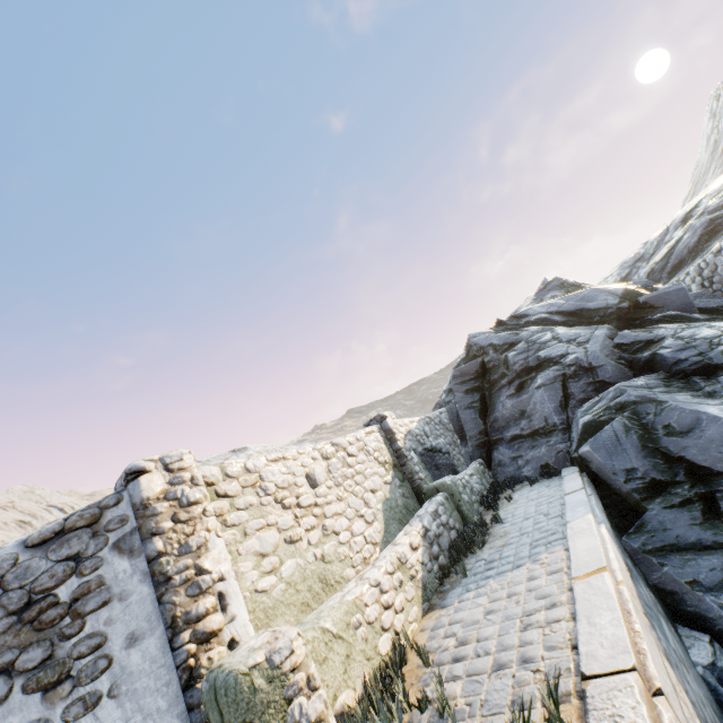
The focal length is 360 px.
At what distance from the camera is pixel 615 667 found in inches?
97.2

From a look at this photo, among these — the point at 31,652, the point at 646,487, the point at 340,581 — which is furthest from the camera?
the point at 646,487

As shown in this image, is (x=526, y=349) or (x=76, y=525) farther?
(x=526, y=349)

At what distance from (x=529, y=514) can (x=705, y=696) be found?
2.96 meters

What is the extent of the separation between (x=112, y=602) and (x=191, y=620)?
0.77 metres

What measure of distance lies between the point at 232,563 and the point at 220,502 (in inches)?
27.5

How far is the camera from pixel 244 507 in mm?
4664

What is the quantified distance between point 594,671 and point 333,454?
4869 mm

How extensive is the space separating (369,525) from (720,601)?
5.44m

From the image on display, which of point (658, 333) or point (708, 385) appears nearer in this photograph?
point (708, 385)

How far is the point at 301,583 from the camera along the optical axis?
472 centimetres

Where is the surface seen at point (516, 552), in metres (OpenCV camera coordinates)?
(2.36, 2.91, 5.49)

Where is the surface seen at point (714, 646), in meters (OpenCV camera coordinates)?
(5.52, 4.46, 5.65)

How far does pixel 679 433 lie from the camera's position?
6.64 metres

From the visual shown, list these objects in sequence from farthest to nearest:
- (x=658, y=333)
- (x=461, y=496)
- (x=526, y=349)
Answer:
1. (x=526, y=349)
2. (x=658, y=333)
3. (x=461, y=496)

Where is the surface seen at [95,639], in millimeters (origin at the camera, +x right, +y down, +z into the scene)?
(-2442, 2556, 3318)

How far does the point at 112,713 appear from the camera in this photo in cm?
315

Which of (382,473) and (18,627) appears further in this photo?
(382,473)

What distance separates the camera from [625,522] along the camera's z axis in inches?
279

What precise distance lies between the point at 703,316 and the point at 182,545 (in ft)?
38.1

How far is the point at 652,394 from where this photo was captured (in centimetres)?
711

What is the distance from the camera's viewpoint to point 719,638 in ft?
19.3

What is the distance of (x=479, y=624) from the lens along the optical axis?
4098 mm
